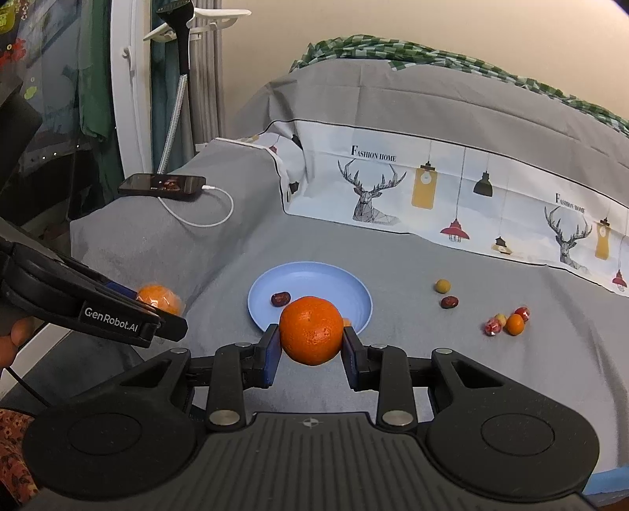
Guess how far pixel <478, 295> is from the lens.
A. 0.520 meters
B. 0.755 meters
A
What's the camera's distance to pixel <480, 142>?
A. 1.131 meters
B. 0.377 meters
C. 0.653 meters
C
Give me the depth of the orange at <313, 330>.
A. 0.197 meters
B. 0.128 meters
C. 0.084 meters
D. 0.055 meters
B
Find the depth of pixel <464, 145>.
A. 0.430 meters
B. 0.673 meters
B
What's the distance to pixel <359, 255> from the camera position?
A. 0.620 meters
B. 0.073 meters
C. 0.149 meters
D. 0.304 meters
A
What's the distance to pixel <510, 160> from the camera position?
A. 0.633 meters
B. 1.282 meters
A
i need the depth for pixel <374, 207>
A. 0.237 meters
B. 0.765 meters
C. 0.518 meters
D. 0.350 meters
B
